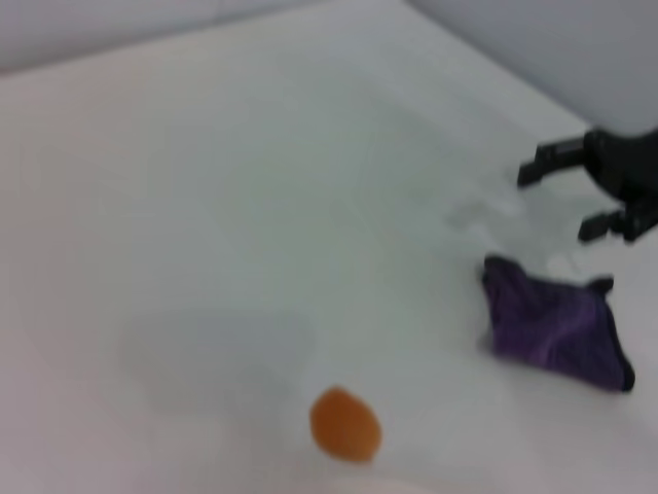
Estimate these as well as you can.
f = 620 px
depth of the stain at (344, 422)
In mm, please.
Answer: 333
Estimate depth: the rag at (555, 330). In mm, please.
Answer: 434
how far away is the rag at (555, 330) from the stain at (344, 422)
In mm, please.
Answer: 183
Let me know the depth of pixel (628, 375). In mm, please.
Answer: 440
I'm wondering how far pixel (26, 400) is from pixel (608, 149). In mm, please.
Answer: 434
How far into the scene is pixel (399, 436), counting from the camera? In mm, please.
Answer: 341
